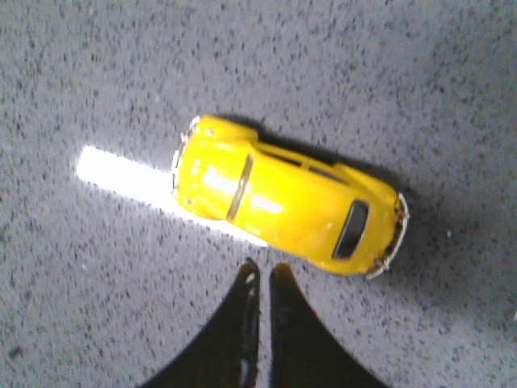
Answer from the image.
[INFO] required lateral move for the yellow beetle at pixel [334, 216]: Right
[INFO] approach-axis distance from the fingertips to the yellow beetle at pixel [334, 216]: 45 millimetres
